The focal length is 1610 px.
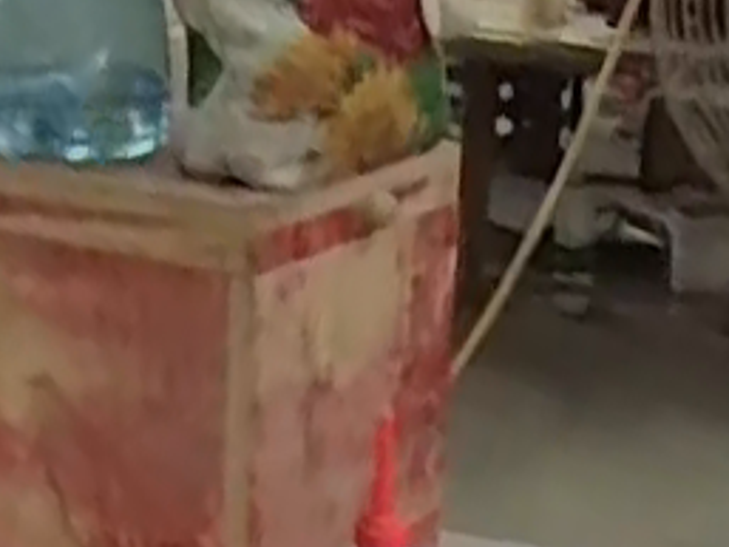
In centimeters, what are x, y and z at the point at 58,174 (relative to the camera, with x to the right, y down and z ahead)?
(-16.7, -5.4, 88.3)

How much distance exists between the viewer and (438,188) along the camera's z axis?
39.95 inches

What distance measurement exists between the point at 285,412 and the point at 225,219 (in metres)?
0.113

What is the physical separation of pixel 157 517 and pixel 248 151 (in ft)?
0.696

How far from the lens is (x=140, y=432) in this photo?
2.918ft

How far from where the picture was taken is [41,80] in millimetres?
953

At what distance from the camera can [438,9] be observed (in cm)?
93.2

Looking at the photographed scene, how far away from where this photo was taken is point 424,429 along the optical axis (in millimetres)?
1074

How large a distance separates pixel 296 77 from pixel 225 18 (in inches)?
1.87

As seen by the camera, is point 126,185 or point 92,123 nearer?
point 126,185

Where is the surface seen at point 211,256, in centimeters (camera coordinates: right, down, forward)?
(-8.0, -0.9, 84.4)

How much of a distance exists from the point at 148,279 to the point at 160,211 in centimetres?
3.8

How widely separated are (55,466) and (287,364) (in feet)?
0.504

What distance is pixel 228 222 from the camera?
84.3 cm

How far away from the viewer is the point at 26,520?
942mm

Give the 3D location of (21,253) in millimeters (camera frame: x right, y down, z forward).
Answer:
(-190, -11, 901)

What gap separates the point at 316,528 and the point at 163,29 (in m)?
0.303

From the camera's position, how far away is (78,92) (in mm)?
960

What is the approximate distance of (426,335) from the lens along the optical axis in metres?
1.053

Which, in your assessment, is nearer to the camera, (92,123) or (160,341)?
(160,341)
